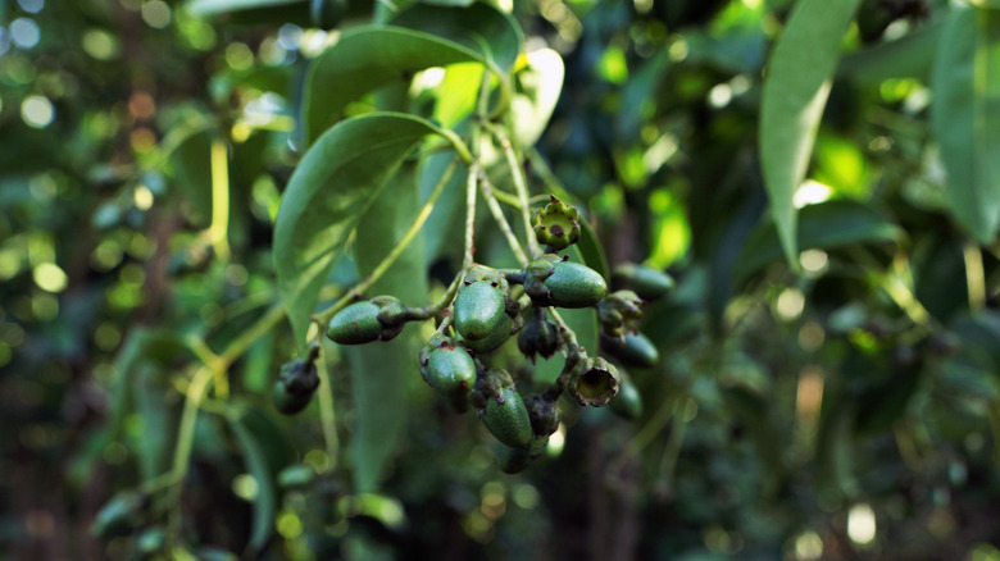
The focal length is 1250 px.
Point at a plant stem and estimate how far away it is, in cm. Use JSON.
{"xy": [391, 254], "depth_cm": 23.1}
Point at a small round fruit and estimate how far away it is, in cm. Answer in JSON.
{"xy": [450, 373], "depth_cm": 19.2}
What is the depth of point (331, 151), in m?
0.223
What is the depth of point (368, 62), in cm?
24.3
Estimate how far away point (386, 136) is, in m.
0.225
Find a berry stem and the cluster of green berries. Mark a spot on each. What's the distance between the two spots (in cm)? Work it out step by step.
Berry stem: at (517, 185), depth ≈ 21.5 cm
Cluster of green berries: at (501, 320), depth ≈ 19.3 cm
Offset in the image plane ≈ 2.3 cm
Depth offset = 21.5 − 19.3 = 2.2 cm
Straight-line distance = √(offset in the image plane² + depth offset²) = √(2.3² + 2.2²) = 3.2 cm
